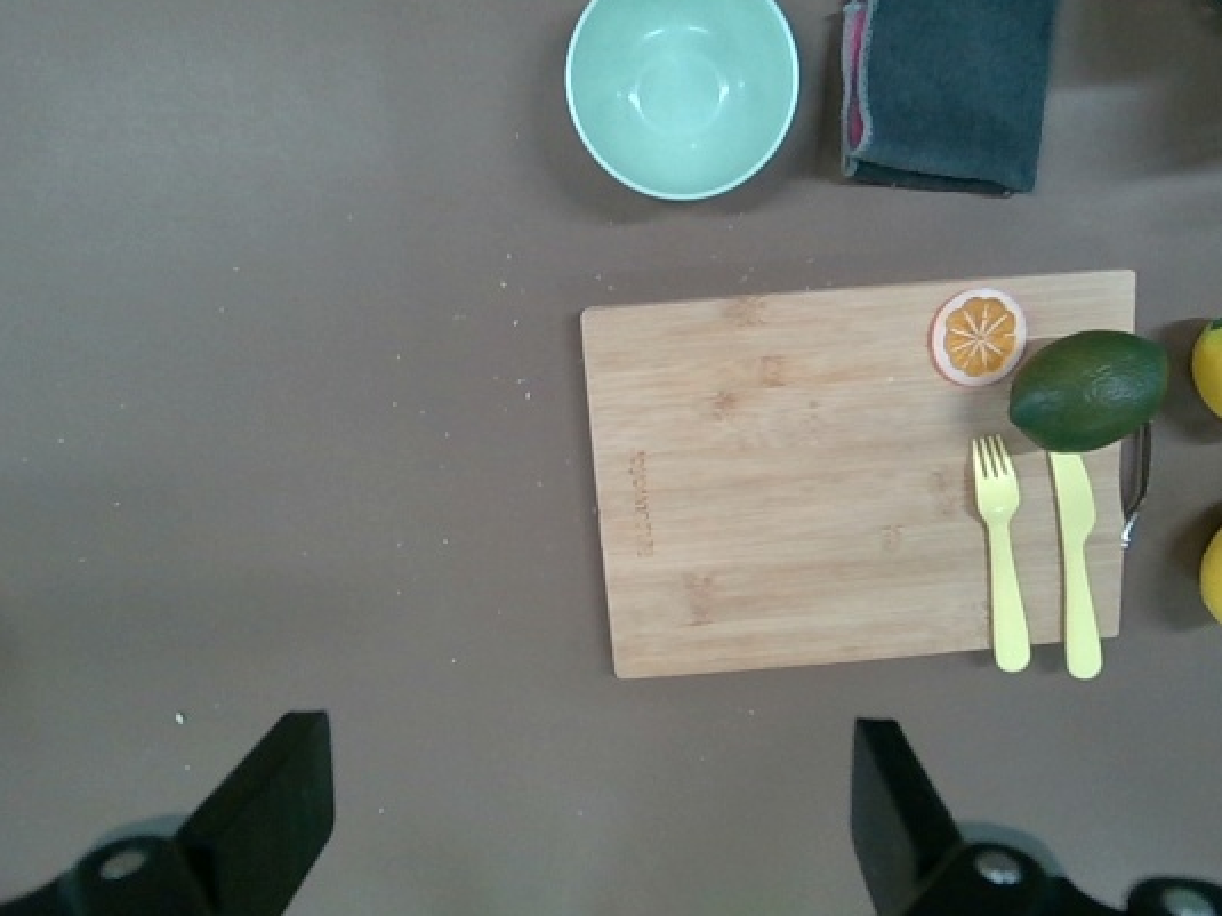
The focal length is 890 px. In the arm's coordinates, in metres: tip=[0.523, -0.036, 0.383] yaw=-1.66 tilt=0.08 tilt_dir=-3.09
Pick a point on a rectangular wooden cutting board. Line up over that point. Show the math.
Rectangular wooden cutting board: pixel (839, 469)
Where the gripper would land: (627, 397)
Error right in the picture ≈ 0.130 m
Error up in the picture ≈ -0.047 m
Picture right, in the arm's axes = (cos(yaw), sin(yaw)) = (cos(-1.66), sin(-1.66)) = (-0.089, -0.996)
Picture up, in the arm's axes = (-sin(yaw), cos(yaw)) = (0.996, -0.089)
Move = error right * picture right + error up * picture up = 0.130 * (-0.089, -0.996) + (-0.047) * (0.996, -0.089) = (-0.058, -0.125) m
New position = tip + move = (0.523, -0.036) + (-0.058, -0.125) = (0.465, -0.161) m
Length of the move = sqrt((-0.058)^2 + (-0.125)^2) = 0.138 m
Already lined up (within 0.02 m)? 0.138 >= 0.02, so no
